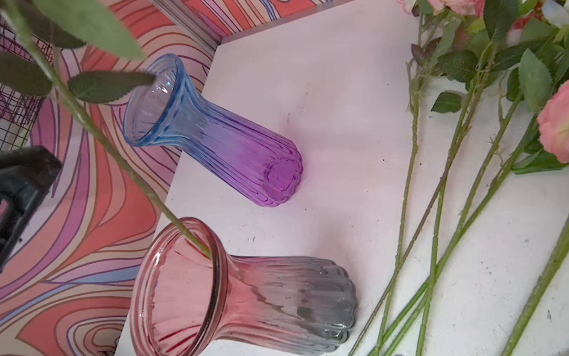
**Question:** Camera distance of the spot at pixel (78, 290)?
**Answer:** 64.8 cm

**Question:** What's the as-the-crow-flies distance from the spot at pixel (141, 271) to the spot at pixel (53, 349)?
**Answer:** 55.6 cm

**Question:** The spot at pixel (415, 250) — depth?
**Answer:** 32.2 cm

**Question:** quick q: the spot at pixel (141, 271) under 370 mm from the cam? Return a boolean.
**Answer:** True

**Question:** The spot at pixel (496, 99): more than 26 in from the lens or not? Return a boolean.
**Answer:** False

